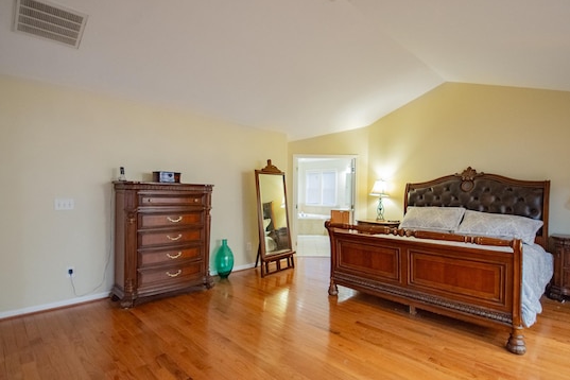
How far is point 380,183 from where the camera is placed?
5.03m

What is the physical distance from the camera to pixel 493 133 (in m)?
3.94

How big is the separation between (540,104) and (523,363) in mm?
3190

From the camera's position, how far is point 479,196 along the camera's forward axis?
3933mm

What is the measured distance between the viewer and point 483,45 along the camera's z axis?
2758mm

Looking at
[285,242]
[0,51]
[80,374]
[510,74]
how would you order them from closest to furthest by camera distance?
[80,374]
[0,51]
[510,74]
[285,242]

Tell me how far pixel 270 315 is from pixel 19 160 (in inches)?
111

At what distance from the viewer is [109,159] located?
3.52 meters

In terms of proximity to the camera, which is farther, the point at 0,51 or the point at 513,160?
the point at 513,160

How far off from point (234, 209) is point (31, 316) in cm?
249

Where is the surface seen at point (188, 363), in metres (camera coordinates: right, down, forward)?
(-0.68, 1.23, 2.13)

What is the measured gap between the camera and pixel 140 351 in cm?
231

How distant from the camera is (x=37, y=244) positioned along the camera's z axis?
10.2 ft

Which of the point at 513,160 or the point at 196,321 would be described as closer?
the point at 196,321

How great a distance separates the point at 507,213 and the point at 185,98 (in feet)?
14.3

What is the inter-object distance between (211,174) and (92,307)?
2.08 meters

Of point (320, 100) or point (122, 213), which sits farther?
point (320, 100)

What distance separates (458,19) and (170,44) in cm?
249

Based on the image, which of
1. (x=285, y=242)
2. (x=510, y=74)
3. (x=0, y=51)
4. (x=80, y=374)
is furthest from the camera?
(x=285, y=242)

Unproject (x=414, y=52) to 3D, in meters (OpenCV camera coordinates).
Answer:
(1.48, -1.55, 3.32)

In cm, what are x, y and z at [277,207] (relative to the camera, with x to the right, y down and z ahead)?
(-10, 29, 487)

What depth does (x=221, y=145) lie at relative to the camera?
447 cm

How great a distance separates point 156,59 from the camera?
9.90 feet
